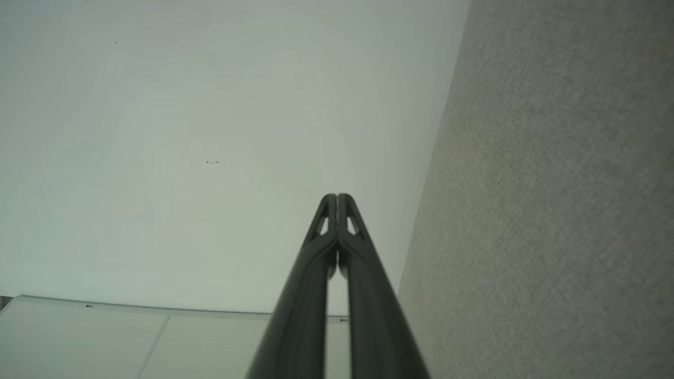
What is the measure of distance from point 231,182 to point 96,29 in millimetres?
438

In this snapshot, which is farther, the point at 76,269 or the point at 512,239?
the point at 76,269

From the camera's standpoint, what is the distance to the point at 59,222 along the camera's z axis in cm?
84.1

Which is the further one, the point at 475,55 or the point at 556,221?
the point at 475,55

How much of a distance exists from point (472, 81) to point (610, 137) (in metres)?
0.169

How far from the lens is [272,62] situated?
0.534m

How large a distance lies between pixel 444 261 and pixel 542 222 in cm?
17.6

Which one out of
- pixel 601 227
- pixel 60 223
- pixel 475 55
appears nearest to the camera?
pixel 601 227

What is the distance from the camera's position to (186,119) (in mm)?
620

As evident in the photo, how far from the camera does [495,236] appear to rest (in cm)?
22.5

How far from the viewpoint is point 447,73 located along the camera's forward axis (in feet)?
1.728

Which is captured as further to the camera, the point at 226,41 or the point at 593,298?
the point at 226,41

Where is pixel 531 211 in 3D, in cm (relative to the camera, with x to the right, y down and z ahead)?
(14.4, 1.9, 18.4)

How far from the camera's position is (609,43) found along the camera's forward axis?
12.8cm

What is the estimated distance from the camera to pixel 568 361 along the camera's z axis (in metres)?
0.151

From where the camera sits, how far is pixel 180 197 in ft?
2.501

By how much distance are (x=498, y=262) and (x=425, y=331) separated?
234 millimetres

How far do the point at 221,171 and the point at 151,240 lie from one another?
0.443m

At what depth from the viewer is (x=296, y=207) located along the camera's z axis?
2.504ft

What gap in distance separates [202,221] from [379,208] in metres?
0.560

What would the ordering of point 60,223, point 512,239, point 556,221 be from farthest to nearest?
point 60,223, point 512,239, point 556,221

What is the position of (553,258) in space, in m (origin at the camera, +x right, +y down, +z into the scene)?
(0.144, 0.048, 0.164)

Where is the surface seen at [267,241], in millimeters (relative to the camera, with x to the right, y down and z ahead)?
(-228, 187, 859)
